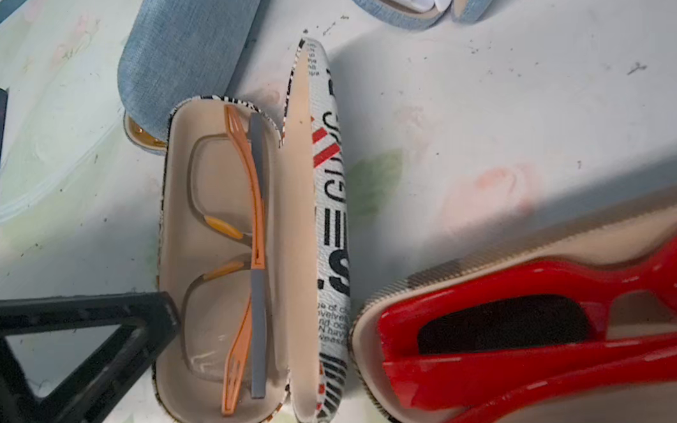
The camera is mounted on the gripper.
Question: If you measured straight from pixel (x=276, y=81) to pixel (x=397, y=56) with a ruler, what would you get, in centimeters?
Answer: 8.0 cm.

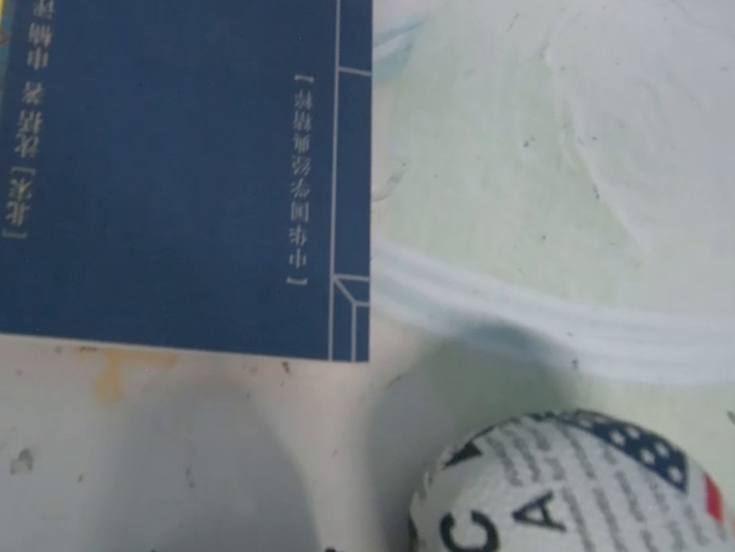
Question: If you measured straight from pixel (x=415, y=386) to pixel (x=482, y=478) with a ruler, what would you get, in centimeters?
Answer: 2.6 cm.

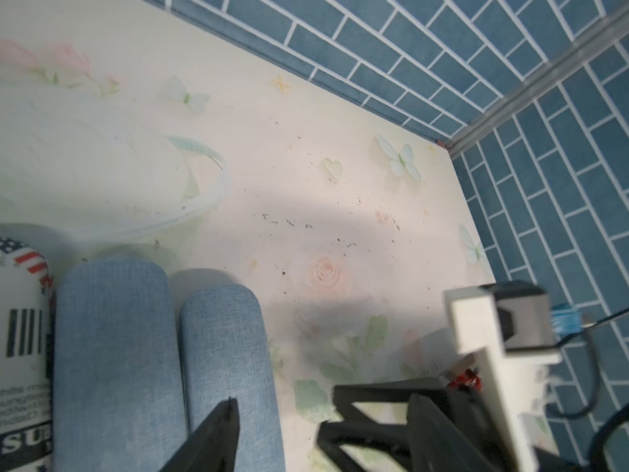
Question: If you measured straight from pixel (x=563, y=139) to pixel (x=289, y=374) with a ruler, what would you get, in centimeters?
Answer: 65.4 cm.

